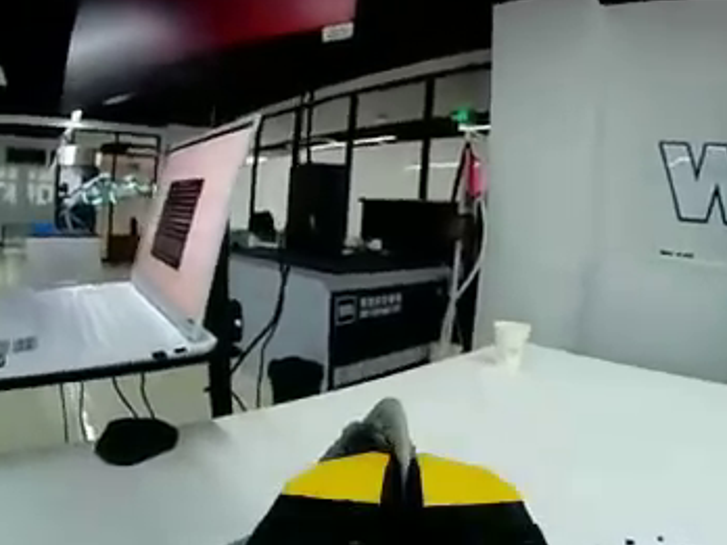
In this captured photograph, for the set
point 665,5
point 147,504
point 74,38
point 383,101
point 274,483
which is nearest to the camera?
point 147,504

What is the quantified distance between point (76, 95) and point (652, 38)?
2771 mm

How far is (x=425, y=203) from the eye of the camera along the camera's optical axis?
3.02 m

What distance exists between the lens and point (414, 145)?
12.802ft

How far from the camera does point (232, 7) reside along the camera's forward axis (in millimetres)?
378

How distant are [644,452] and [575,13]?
2.64m

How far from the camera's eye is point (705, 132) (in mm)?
1789

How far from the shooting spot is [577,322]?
3.235ft

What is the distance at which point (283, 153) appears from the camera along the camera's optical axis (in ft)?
16.80

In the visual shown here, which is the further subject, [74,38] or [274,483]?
[74,38]

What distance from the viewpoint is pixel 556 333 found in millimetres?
2327

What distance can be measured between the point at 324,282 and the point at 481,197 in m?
1.14

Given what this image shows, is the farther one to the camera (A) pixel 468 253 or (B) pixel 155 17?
(A) pixel 468 253

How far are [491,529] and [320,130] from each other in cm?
503.3

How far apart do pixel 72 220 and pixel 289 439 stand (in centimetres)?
484.2

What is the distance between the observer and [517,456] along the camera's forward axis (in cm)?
46.9

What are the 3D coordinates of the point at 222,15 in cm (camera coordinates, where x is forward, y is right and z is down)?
(38.5, -15.1, -26.4)

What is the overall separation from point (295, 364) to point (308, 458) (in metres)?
1.64

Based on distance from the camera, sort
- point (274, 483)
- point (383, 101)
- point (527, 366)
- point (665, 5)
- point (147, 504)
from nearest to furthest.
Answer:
point (147, 504)
point (274, 483)
point (527, 366)
point (665, 5)
point (383, 101)

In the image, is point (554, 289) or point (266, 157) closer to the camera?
point (554, 289)

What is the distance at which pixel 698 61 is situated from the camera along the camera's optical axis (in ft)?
5.71

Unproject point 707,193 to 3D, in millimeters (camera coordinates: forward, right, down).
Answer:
(1825, 1851, -412)

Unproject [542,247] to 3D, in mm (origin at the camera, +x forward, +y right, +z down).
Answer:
(2378, 1020, -138)
